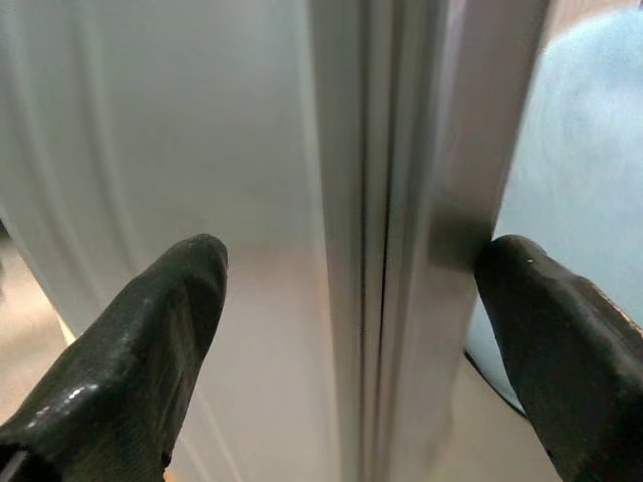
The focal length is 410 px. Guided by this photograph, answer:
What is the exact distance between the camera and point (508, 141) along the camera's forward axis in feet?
0.29

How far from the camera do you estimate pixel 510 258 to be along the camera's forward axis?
8.8 centimetres

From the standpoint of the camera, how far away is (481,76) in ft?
0.24

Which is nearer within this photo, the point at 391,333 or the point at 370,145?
the point at 370,145

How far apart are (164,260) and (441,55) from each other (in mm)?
64

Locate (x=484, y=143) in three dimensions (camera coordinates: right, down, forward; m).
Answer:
(0.033, -0.019, 0.083)

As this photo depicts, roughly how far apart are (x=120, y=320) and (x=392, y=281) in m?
0.06

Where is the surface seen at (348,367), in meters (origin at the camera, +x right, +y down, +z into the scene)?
(0.008, 0.040, 0.123)

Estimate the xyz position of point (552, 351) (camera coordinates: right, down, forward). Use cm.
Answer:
(4.0, 2.0, 7.1)

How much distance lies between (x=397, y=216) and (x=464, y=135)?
21 millimetres

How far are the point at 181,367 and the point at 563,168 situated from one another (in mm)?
479

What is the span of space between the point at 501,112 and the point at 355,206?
0.115 ft

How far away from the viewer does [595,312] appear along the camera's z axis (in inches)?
2.59

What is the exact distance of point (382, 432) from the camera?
14.3 centimetres

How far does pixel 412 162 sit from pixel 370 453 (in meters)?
0.12

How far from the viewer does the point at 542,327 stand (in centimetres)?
7.4

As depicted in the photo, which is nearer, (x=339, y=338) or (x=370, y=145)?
(x=370, y=145)

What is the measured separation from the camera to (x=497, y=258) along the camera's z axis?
0.09 meters

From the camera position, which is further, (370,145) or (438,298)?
(438,298)

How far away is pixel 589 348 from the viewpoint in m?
0.06

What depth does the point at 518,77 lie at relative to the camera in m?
0.08
